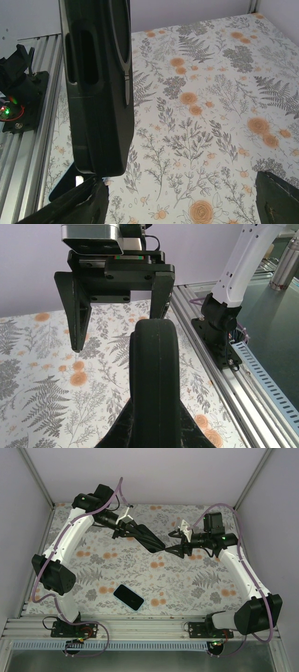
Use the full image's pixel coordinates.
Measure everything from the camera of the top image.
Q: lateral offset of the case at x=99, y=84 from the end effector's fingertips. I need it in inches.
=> 1.3 inches to the left
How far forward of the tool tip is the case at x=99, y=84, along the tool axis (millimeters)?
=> 5 millimeters
